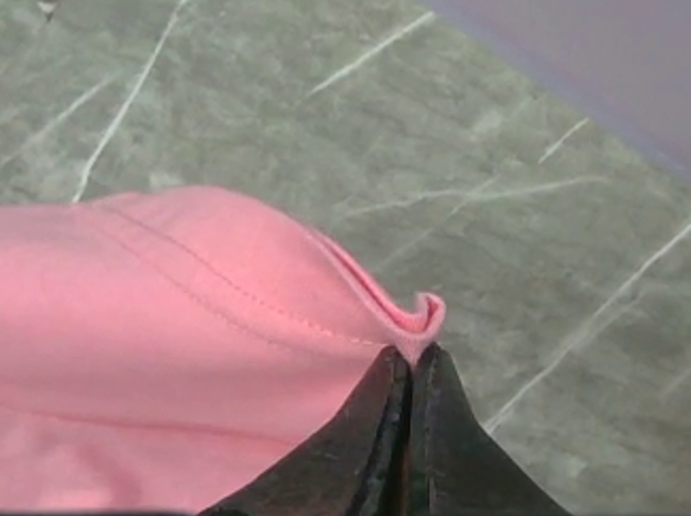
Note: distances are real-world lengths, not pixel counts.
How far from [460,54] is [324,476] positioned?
294mm

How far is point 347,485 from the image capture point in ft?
0.283

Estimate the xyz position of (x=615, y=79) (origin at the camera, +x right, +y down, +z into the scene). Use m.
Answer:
(0.110, -0.073, 0.333)

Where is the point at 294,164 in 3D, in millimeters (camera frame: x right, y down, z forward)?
(-20, -37, 340)

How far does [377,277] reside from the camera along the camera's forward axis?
334mm

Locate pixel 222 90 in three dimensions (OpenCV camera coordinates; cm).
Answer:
(-4.9, -6.7, 34.4)

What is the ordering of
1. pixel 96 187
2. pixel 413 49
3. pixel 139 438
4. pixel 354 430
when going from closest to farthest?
pixel 354 430
pixel 139 438
pixel 96 187
pixel 413 49

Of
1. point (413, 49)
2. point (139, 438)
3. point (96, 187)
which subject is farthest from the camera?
point (413, 49)

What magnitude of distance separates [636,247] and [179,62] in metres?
0.203

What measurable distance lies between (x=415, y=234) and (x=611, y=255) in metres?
0.084

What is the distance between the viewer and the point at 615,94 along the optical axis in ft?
1.118

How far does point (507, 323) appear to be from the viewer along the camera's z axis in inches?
13.16

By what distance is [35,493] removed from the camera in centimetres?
28.9

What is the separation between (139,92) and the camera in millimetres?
340

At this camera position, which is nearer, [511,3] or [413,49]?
[511,3]

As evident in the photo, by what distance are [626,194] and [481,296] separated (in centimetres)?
8.0

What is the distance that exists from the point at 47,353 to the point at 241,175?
0.354ft

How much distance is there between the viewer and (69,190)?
1.082 ft

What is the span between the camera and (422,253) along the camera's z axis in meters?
0.337

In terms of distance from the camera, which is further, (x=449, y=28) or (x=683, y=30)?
(x=449, y=28)

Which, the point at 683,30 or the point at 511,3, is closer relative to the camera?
the point at 683,30

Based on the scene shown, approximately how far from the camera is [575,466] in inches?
12.78
